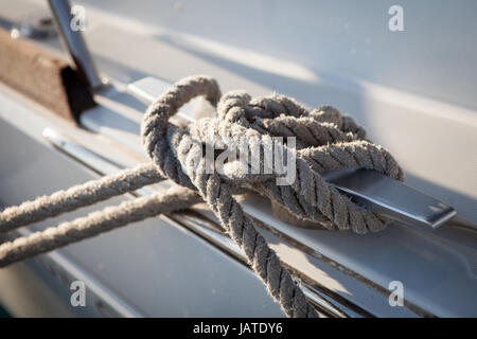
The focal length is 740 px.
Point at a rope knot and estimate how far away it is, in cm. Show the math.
Pixel: (257, 134)
Edge pixels: (144, 117), (401, 178)
Size in the image = sqrt((401 - 144)^2 + (178 - 117)^2) = 264 px
Actual size ≈ 18.0 cm
Depth = focal length * actual size / size in the image = 740 * 18.0 / 264 = 50.5 cm
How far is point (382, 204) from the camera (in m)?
0.479
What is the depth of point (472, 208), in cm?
51.4
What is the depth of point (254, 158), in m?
0.474
